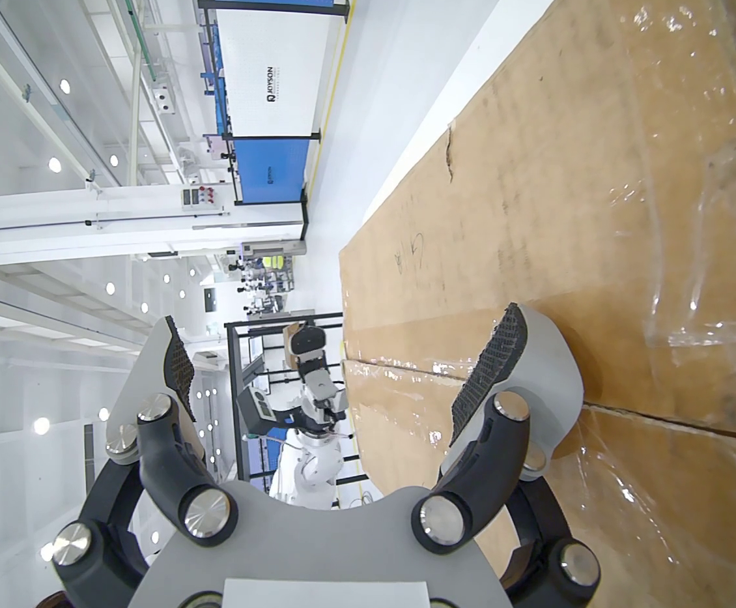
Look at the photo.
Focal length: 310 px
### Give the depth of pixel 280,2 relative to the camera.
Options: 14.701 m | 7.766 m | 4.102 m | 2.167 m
2.167 m

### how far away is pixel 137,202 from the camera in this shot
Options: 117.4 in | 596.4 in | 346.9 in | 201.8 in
117.4 in

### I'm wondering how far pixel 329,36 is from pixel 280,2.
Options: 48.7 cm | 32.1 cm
48.7 cm

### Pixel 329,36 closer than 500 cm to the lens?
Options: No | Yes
Yes

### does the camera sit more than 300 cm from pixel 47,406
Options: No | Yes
Yes

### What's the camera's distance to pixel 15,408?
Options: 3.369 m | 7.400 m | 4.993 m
3.369 m

